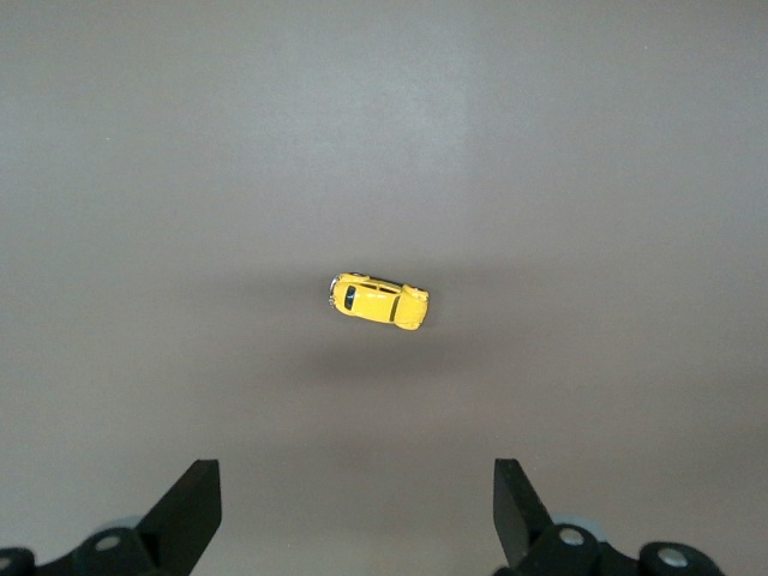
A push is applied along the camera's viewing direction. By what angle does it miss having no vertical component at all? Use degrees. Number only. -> 78
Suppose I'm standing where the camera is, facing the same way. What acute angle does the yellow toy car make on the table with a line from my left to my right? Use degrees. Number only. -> 16
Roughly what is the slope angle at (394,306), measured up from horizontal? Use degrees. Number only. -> 16
